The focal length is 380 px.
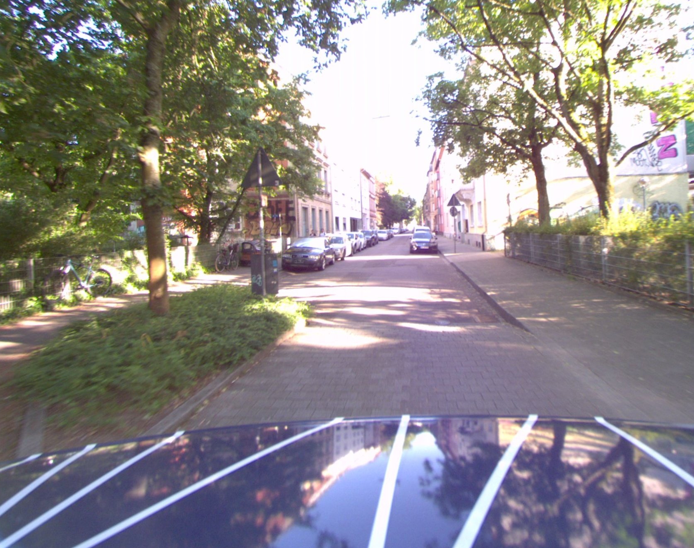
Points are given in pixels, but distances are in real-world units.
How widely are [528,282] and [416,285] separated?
3.31 meters

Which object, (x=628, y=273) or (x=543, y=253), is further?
(x=543, y=253)

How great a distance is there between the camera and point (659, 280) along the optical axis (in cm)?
576

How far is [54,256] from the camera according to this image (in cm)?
1050

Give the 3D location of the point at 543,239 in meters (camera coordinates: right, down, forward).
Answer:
(6.29, -1.04, 11.11)

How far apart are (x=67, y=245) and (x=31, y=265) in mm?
784

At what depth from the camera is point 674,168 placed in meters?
17.7

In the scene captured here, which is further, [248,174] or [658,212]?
[658,212]

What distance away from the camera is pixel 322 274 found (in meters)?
15.8

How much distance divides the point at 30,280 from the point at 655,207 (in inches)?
1000

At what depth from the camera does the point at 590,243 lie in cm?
861

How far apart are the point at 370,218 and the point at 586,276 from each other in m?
56.1

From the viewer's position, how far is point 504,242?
16.3m

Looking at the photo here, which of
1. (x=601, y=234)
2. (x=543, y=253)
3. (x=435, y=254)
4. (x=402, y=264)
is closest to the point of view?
(x=601, y=234)

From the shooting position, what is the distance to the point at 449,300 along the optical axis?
919 centimetres

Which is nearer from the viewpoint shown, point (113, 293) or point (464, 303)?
point (464, 303)

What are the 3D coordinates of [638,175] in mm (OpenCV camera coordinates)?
(16131, -5341, 18037)

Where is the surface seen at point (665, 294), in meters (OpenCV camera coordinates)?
(6.13, 0.44, 6.45)

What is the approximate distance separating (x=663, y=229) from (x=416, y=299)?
545 centimetres

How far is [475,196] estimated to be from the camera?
23909mm

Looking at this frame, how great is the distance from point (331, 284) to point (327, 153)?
80.6ft

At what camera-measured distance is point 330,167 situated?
3537 cm

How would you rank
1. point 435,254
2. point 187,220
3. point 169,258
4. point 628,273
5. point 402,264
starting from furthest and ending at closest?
1. point 435,254
2. point 187,220
3. point 402,264
4. point 169,258
5. point 628,273
